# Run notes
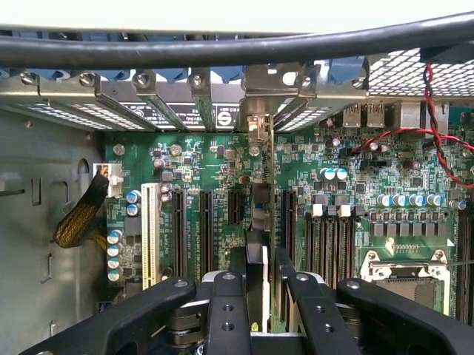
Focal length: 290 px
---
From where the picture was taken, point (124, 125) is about 182 mm away.
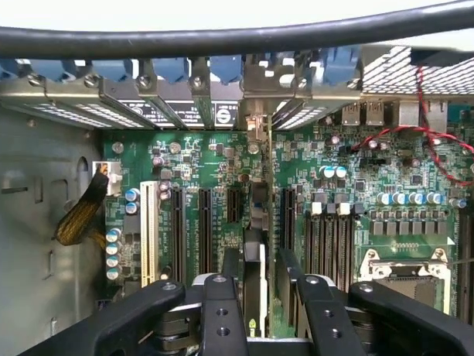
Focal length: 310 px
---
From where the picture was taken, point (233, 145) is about 230 mm away.
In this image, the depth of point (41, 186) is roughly 161 mm.
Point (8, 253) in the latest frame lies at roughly 135 mm from the camera.
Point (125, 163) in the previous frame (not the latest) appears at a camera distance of 217 mm.
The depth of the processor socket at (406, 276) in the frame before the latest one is 230 mm.
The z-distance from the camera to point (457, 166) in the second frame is 239 mm.
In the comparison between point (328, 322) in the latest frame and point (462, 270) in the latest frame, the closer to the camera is point (328, 322) in the latest frame.
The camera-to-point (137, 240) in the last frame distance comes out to 227 mm.
